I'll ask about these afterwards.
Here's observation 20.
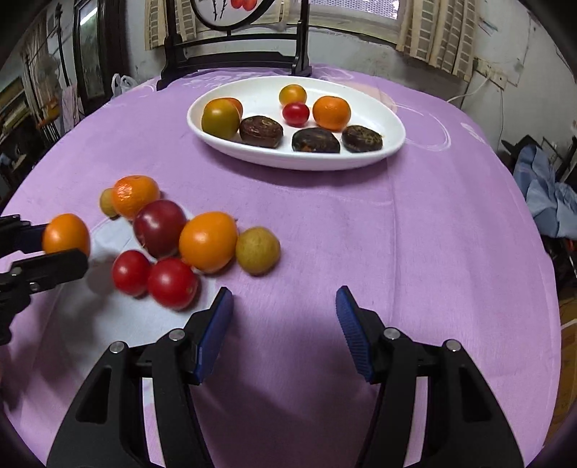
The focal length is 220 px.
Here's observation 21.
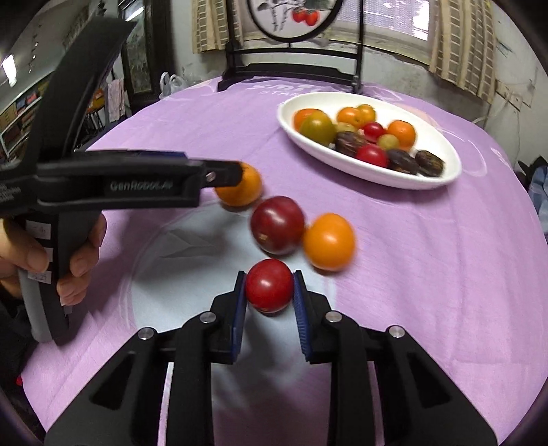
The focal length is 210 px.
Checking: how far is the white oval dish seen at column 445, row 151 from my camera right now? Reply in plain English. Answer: The z-distance from the camera to the white oval dish seen at column 445, row 151 is 20.6 cm.
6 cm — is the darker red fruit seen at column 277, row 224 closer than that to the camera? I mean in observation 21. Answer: no
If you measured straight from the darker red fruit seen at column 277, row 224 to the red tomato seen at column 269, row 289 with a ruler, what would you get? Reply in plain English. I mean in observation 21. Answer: The darker red fruit seen at column 277, row 224 and the red tomato seen at column 269, row 289 are 4.2 cm apart.
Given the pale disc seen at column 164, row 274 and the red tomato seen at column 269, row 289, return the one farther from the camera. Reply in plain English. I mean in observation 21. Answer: Given the pale disc seen at column 164, row 274 and the red tomato seen at column 269, row 289, the farther one from the lens is the pale disc.
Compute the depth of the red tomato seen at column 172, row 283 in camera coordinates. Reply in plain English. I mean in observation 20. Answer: Looking through the camera, the red tomato seen at column 172, row 283 is about 10.4 cm away.
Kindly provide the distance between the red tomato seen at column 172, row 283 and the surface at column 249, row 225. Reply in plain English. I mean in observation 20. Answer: Straight-line distance, the red tomato seen at column 172, row 283 to the surface at column 249, row 225: 7.0 cm.
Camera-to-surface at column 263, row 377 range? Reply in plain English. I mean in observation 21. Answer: Relative to the camera, the surface at column 263, row 377 sits at a depth of 9.7 cm.
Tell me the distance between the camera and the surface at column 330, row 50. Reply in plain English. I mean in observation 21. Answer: Seen from the camera, the surface at column 330, row 50 lies at a depth of 33.8 cm.
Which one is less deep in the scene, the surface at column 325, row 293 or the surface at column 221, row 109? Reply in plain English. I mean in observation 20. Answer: From the camera's viewpoint, the closer of the surface at column 325, row 293 and the surface at column 221, row 109 is the surface at column 325, row 293.
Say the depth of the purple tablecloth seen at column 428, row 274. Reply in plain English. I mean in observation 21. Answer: The purple tablecloth seen at column 428, row 274 sits 12.7 cm from the camera.
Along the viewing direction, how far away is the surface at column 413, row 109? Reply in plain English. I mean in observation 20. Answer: The surface at column 413, row 109 sits 30.0 cm from the camera.
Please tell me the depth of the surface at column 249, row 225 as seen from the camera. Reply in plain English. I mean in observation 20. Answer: The distance from the camera to the surface at column 249, row 225 is 15.6 cm.
